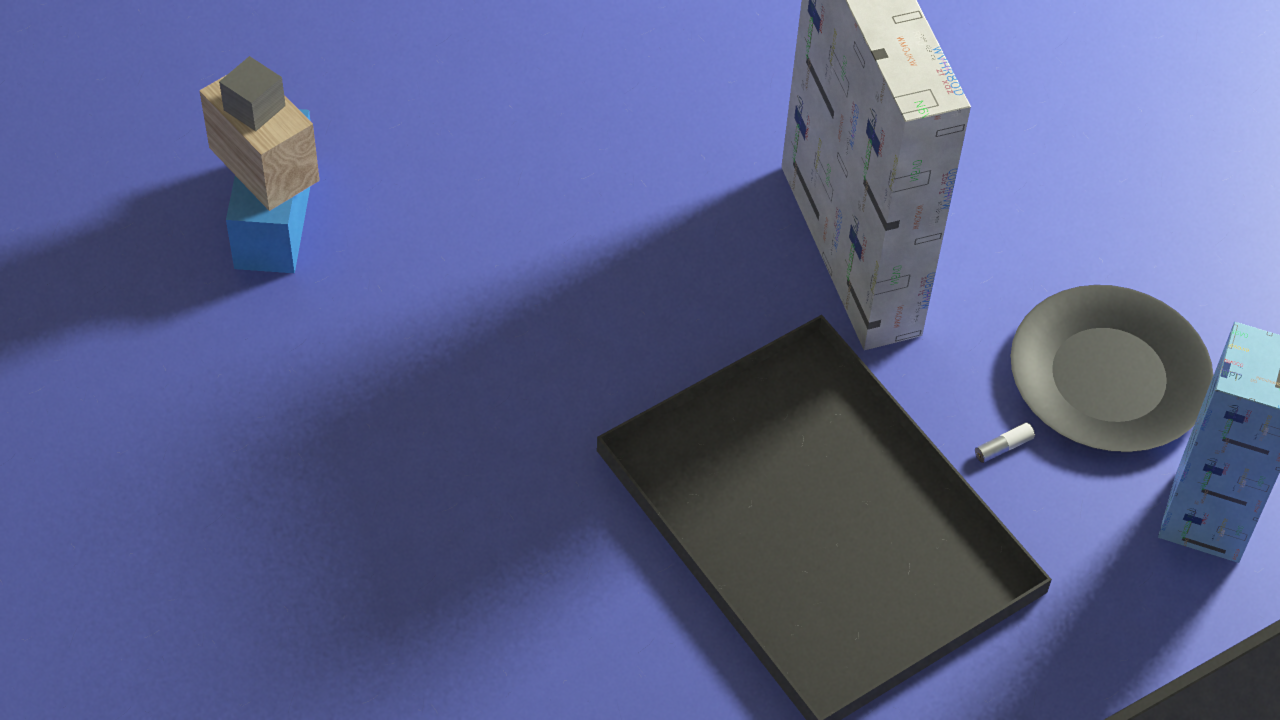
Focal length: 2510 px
Question: Could you check if the block at pixel [252, 93] is closer to the camera than 2.9 metres? True or false?
Answer: True.

Question: From this vantage point, how far off is the battery at pixel [1004, 443]?
Answer: 2.05 metres.

Question: depth from camera for the surface at [113, 67]
Answer: 2.27 metres.

Question: Is the plate at pixel [1111, 367] less than 4 metres out from the lens? True or false?
Answer: True.

Question: Tell me the distance from the viewpoint to the surface at [925, 2].
Answer: 2.35 metres.

Question: I need to know if the tray at pixel [822, 520] is closer than 1 metre to the camera. True or false?
Answer: False.

Question: Give me the range from the camera to the surface at [1213, 361].
Answer: 2.12 metres.

Question: The surface at [389, 676] — depth?
Answer: 1.93 metres.

